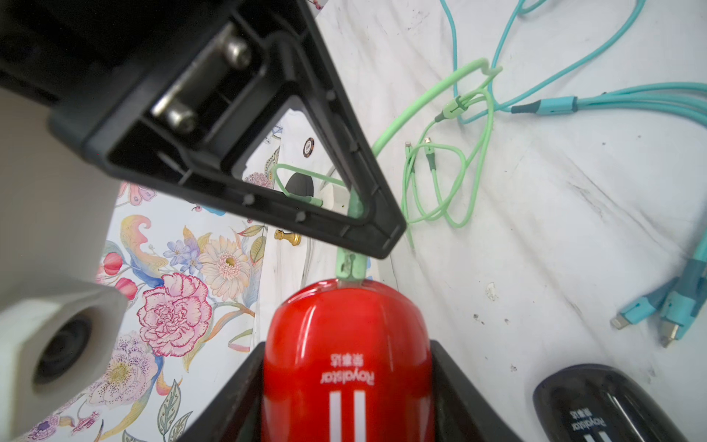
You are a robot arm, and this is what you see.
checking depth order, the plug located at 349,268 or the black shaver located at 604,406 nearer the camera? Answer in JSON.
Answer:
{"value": "plug"}
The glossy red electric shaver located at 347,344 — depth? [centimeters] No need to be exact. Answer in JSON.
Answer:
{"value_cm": 7}
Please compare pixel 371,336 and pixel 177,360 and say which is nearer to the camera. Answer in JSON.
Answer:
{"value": "pixel 371,336"}
